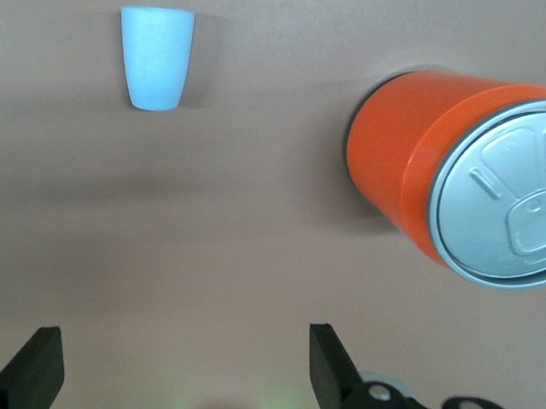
### Is the gripper to the left of the orange can located at (454,152) in the image? Return JSON.
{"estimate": true}

### What is the depth value of the cup located at (157,35)? Give it in millimeters. Return JSON.
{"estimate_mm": 430}

### camera image wise should i go up or down to be aiming at the cup located at (157,35)
Return JSON.
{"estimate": "up"}

### What is the depth gap between the gripper fingertips and the orange can located at (454,152), along the approach direction only? Give it in millimeters. Return JSON.
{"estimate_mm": 166}

### Align with the cup located at (157,35): left or right? Return JSON.
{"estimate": "left"}

